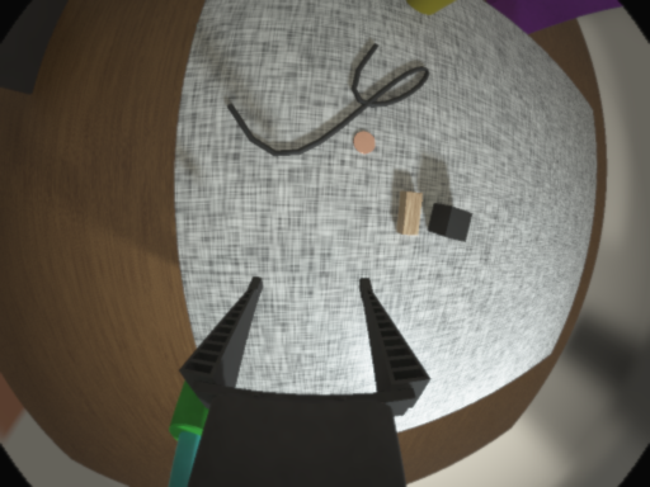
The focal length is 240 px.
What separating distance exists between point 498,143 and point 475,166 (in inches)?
2.66

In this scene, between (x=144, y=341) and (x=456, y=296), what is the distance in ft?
4.470

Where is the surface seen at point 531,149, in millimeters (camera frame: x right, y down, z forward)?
(354, -162, 274)

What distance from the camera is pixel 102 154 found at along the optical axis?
0.667m

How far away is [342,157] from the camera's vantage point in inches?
8.81

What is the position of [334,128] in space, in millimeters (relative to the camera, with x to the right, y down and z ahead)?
(9, -110, 209)

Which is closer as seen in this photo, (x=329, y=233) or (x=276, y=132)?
(x=276, y=132)

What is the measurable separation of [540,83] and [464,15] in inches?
8.67

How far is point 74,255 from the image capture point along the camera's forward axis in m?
0.724

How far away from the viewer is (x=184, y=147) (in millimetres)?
190

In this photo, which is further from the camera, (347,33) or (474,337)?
(474,337)

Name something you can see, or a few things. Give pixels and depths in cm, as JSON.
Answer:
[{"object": "block", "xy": [409, 212], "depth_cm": 23.7}, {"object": "cube", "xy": [450, 222], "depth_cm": 22.7}, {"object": "coin", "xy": [363, 142], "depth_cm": 22.2}]

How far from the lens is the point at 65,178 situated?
0.625 metres

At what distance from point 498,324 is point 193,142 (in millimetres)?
547

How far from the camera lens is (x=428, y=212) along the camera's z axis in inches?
10.15

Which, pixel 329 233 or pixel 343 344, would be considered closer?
pixel 329 233

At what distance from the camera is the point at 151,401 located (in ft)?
3.298

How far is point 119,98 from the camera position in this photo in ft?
2.040
